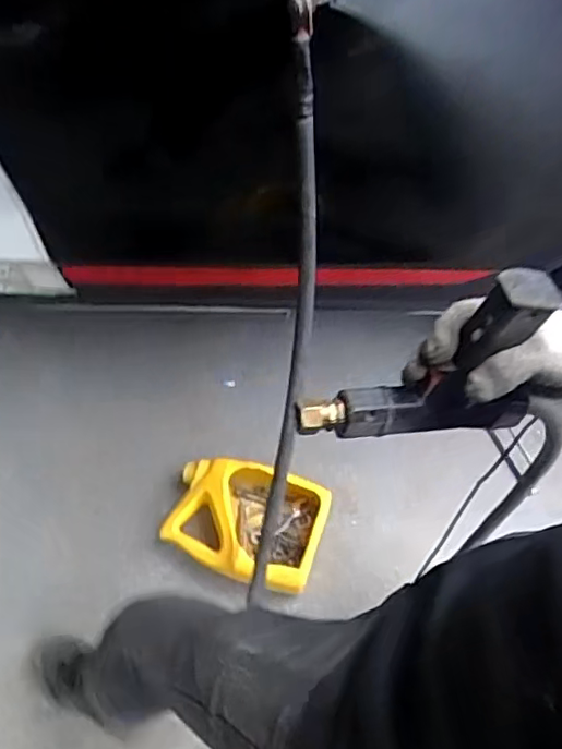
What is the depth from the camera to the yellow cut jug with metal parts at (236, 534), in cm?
129.2
